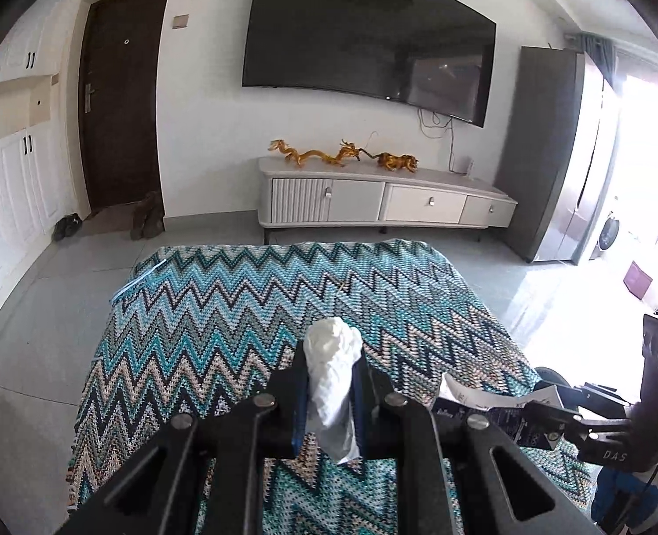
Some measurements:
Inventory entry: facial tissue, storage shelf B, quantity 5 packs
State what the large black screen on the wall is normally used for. It is normally used for watching shows, films and other video.
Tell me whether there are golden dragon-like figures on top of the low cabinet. Yes, golden dragon-like figures are on top of the cabinet.
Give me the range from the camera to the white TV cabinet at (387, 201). 1.425 meters
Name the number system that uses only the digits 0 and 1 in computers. Binary
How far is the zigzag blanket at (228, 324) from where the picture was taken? 0.327 meters
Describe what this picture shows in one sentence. A black gripper holds a crumpled white tissue over a surface covered with a zigzag-patterned cloth, in a room with a wall-mounted TV, a low cabinet and a tall refrigerator.
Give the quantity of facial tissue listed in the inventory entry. The entry lists 5 packs of facial tissue.
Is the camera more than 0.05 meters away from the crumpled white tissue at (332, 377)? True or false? true
